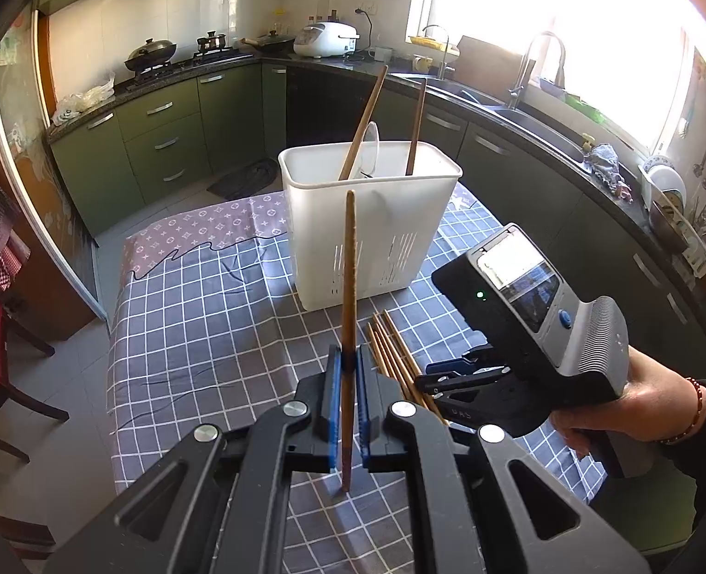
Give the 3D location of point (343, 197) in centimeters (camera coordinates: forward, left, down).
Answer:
(19.1, 0.6, -6.2)

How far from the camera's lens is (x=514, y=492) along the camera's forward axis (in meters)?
0.04

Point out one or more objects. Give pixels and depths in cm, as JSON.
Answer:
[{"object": "checked cloth", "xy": [201, 315], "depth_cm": 28.3}, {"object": "white utensil holder", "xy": [372, 231], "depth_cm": 23.1}]

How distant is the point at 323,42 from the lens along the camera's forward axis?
100.4cm

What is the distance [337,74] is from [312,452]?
1277 mm

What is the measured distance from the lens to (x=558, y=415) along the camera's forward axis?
103 millimetres

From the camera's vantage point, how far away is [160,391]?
22.2cm

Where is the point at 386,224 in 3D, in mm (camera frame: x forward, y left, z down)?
(229, -27, -51)

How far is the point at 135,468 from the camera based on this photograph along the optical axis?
0.17 metres

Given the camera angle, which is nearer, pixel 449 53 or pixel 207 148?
pixel 449 53

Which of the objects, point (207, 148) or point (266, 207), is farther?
point (207, 148)

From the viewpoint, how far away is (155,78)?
934 mm

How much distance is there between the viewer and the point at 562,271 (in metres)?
0.72

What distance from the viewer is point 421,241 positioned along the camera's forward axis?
0.868ft

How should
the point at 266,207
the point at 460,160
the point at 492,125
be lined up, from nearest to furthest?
the point at 266,207 < the point at 492,125 < the point at 460,160

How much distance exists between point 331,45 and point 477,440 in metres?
1.58

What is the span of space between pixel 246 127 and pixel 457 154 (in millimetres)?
1346

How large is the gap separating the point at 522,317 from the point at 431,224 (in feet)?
0.49
